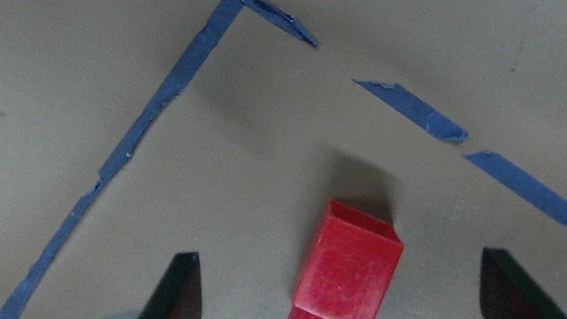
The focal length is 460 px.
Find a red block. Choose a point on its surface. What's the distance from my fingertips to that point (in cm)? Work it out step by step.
Where the fingertips would meet: pixel (337, 260), depth ≈ 16.0 cm
Red block: pixel (355, 252), depth ≈ 17.2 cm
Ahead = object depth − fingertip depth = 17.2 − 16.0 = 1.2 cm
Right of the fingertips ≈ 0.8 cm
Down from the fingertips ≈ 0.1 cm
Straight-line distance = √(ahead² + right² + down²) = √(1.2² + 0.8² + 0.1²) = 1.4 cm
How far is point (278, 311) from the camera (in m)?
0.205
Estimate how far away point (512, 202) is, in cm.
20.2
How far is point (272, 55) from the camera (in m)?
0.209
